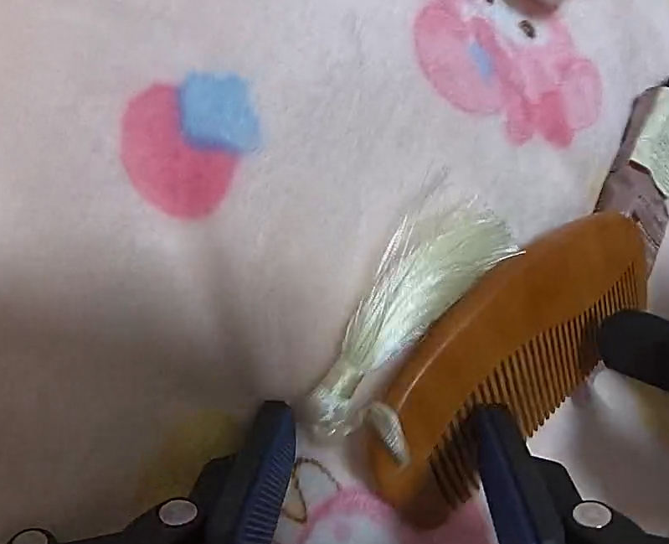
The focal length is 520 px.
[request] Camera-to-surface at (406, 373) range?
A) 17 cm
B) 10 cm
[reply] B
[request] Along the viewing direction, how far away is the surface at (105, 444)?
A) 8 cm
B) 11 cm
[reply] A
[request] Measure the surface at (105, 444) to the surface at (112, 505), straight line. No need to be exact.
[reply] 1 cm
